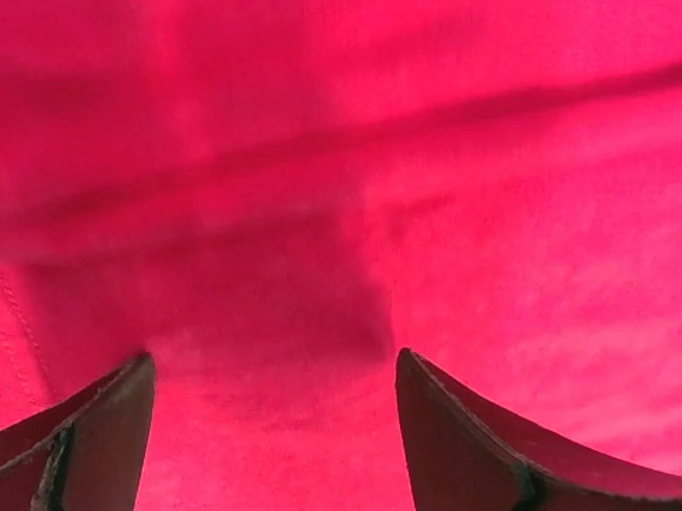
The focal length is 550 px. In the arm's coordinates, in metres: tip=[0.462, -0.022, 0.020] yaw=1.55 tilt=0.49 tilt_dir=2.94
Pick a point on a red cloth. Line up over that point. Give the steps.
Red cloth: at (262, 172)
Where the gripper would land: (270, 357)
Error right in the picture ≈ -0.001 m
Error up in the picture ≈ 0.051 m
Picture right, in the arm's axes = (cos(yaw), sin(yaw)) = (cos(1.55), sin(1.55)) = (0.021, 1.000)
Picture up, in the arm's axes = (-sin(yaw), cos(yaw)) = (-1.000, 0.021)
Move = error right × picture right + error up × picture up = -0.001 × (0.021, 1.000) + 0.051 × (-1.000, 0.021) = (-0.051, 0.000) m
New position = tip + move = (0.462, -0.022) + (-0.051, 0.000) = (0.411, -0.022) m
Length of the move = √((-0.051)² + 0.000²) = 0.051 m
Already lined up (within 0.02 m)? 0.051 ≥ 0.02, so no
